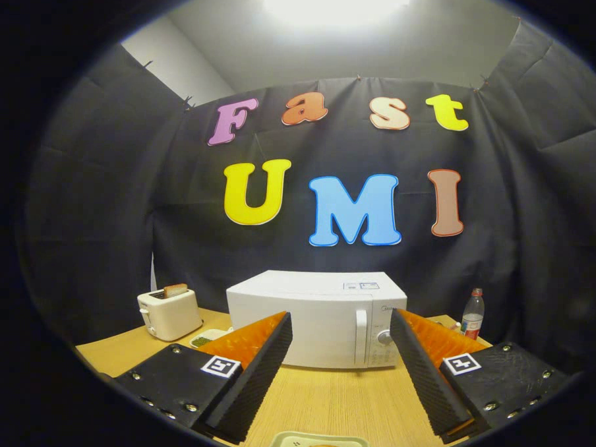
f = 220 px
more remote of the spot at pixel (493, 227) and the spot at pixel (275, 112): The spot at pixel (275, 112).
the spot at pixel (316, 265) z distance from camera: 79.5 centimetres.
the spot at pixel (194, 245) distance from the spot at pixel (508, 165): 145.9 centimetres.
